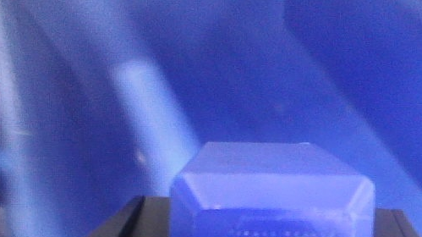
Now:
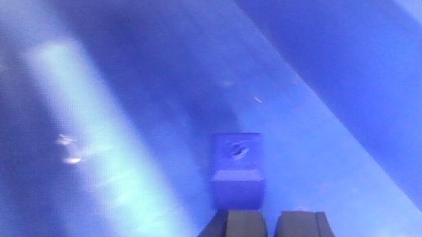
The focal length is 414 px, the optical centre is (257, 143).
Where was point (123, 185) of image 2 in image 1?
hidden
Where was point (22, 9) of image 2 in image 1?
[116, 34]
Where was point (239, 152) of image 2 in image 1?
hidden
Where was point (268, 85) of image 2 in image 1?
[322, 114]
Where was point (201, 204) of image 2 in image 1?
hidden
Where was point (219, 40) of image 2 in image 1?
[280, 71]
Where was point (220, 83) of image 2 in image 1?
[278, 109]
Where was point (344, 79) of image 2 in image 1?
[396, 113]
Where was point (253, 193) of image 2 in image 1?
hidden
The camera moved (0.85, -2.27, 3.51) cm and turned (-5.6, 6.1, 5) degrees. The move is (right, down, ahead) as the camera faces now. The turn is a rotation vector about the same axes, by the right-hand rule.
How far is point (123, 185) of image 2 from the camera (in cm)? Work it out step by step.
In image 1: hidden, so can't triangulate
Depth ≈ 40.2 cm
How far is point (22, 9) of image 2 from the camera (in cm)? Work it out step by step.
In image 1: (116, 34)
Lens distortion: small
Corrected for the turn = (116, 34) rotated by (5.6, -6.1, -5) degrees = (48, -1)
Disparity in x = 48 - 22 = 26 px
Pixels from centre = 48 - 257 = -209 px
Depth = (focal length × move right - pixels from centre × move ahead) / disparity = (414 × 0.85 - (-209) × 3.51) / 26 = (351.9 - (-733.59)) / 26 = 1085.49 / 26 = 41.7 cm
